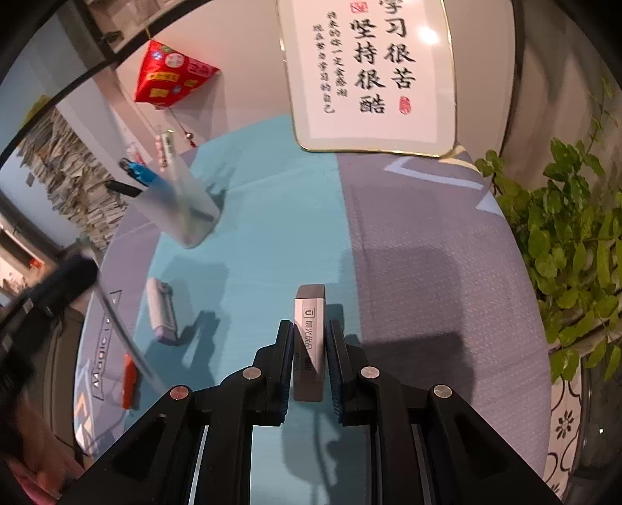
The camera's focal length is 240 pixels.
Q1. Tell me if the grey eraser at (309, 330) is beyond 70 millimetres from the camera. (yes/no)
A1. yes

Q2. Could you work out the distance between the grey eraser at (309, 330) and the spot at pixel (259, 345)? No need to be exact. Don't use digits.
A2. seventy-six millimetres

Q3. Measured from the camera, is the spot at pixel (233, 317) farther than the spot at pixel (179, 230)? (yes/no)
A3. no

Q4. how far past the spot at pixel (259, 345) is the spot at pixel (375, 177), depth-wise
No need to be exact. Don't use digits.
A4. fifty-two millimetres

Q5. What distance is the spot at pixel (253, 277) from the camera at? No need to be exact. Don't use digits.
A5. two hundred eleven millimetres

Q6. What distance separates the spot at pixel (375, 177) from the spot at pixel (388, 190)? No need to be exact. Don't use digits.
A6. twenty-three millimetres

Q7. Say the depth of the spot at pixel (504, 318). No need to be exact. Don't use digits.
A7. one hundred thirty-one millimetres

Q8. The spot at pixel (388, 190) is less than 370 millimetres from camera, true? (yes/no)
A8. yes

